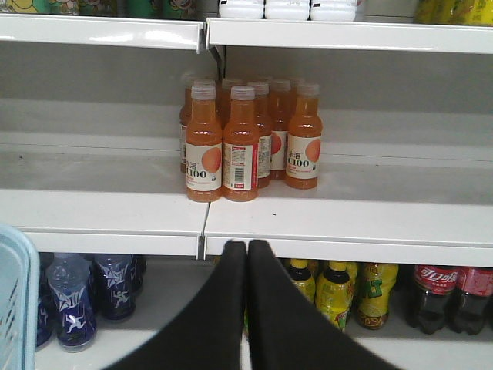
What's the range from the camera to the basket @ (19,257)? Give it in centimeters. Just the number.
23.5
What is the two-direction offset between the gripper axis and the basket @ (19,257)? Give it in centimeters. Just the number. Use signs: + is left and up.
13.7, -6.1
